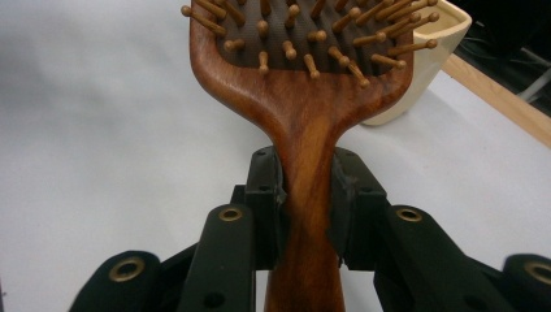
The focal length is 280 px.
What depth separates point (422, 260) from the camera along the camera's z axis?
54 millimetres

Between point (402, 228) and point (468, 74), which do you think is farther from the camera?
point (468, 74)

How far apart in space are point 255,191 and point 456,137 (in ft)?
1.05

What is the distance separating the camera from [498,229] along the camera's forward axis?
0.822 feet

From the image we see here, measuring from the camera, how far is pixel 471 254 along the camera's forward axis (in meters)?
0.23

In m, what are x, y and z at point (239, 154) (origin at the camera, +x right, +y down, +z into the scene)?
(-0.033, -0.001, 0.263)

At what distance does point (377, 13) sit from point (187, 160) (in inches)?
7.97

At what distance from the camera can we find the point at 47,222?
207mm

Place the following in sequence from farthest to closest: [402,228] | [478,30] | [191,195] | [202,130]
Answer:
[478,30] > [202,130] > [191,195] > [402,228]

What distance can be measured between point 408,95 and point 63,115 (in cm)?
33.3

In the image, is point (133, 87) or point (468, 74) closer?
point (133, 87)

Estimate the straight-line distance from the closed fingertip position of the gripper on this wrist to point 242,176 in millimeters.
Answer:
143

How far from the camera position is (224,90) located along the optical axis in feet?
0.29

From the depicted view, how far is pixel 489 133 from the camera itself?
0.32 m

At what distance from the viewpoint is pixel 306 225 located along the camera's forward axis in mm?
83

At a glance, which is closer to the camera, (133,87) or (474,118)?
(133,87)

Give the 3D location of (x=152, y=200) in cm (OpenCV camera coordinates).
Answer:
(-9.8, 3.6, 22.7)

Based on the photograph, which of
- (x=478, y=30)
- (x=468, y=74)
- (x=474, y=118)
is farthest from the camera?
(x=478, y=30)

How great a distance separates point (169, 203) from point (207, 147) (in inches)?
2.46

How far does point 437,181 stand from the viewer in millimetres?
274

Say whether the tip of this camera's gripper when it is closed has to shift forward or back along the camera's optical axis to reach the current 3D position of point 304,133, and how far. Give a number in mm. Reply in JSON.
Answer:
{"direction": "back", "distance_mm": 27}

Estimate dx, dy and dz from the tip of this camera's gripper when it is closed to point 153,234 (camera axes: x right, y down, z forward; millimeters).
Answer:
(-99, 53, 99)

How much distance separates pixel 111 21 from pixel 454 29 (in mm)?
383

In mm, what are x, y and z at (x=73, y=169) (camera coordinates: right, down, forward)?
(-168, 12, 234)

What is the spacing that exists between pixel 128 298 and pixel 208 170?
0.20 meters

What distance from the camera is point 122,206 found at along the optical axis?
0.22 m

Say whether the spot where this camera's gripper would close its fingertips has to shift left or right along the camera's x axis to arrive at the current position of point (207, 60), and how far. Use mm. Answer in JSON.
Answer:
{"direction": "left", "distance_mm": 30}
